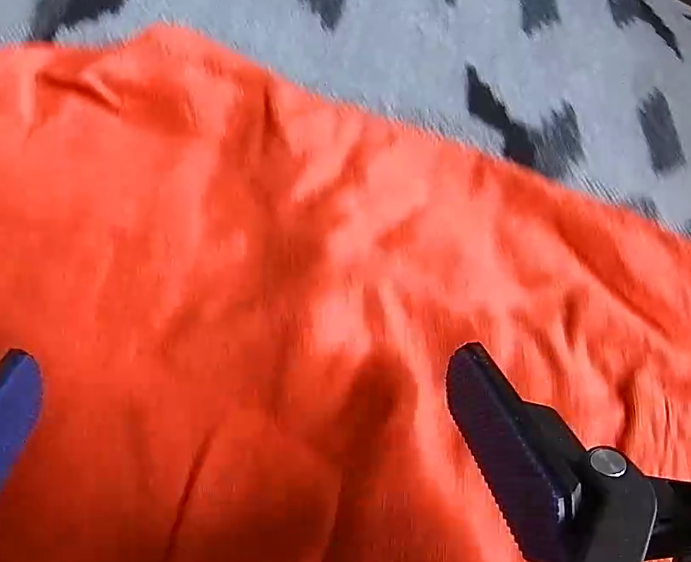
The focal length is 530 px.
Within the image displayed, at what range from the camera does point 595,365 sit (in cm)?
14.3

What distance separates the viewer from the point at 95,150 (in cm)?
16.3

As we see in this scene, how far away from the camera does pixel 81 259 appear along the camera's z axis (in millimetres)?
141

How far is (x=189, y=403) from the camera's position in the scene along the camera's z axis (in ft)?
0.417

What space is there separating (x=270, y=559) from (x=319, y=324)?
2.39 inches

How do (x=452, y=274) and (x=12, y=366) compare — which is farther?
(x=452, y=274)

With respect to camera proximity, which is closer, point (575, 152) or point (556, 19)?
point (575, 152)

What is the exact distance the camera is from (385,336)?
13.9 centimetres

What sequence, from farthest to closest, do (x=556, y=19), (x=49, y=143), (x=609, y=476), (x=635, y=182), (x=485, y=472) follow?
(x=556, y=19)
(x=635, y=182)
(x=49, y=143)
(x=485, y=472)
(x=609, y=476)

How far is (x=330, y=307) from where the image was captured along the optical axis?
5.45 inches

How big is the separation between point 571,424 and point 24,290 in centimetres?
16.0

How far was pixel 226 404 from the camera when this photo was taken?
5.02 inches

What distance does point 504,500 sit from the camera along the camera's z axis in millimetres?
90

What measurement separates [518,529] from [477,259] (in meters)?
0.093

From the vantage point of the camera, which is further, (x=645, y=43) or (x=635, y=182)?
(x=645, y=43)

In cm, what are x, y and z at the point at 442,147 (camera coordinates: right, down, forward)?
(3.6, -4.7, 18.3)

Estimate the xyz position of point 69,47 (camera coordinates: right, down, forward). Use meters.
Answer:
(-0.112, -0.096, 0.181)

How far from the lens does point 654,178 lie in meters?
0.214

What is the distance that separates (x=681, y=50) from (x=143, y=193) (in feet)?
1.143

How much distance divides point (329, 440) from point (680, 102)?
0.276 metres

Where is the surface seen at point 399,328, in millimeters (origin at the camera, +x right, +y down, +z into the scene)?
(14, 13, 140)

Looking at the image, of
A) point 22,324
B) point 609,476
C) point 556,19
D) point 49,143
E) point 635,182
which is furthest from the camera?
point 556,19

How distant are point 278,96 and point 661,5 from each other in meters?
0.336
